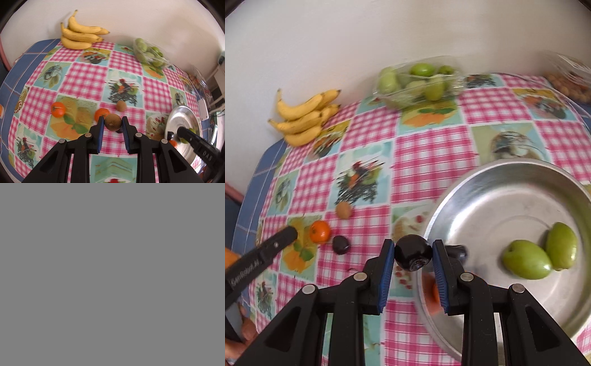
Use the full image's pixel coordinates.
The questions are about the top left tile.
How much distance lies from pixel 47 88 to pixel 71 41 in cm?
22.6

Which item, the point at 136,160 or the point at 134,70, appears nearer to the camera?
the point at 136,160

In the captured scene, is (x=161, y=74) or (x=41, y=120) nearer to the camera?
(x=41, y=120)

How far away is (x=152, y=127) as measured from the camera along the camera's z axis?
0.686ft

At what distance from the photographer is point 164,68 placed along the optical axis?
32.5cm

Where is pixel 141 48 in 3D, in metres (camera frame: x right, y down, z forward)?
(0.115, -0.187, 0.285)

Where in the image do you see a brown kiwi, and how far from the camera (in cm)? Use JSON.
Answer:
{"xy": [113, 122], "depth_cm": 11.4}

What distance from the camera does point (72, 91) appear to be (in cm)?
22.0

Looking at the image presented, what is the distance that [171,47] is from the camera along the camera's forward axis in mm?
335

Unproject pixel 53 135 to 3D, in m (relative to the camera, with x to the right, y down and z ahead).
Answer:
(-0.139, 0.092, 0.156)

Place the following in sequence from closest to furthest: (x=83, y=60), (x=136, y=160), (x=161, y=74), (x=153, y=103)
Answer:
(x=136, y=160) < (x=153, y=103) < (x=83, y=60) < (x=161, y=74)

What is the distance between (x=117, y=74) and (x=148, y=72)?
0.130 meters

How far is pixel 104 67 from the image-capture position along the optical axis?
0.910 ft

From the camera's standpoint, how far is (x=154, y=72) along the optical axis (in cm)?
31.3

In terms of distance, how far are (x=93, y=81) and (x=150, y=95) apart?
183mm

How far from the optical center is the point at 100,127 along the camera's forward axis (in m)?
0.095

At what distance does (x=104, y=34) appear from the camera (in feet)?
1.071

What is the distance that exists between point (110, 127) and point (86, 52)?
0.314 meters

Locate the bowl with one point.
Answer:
[182,125]
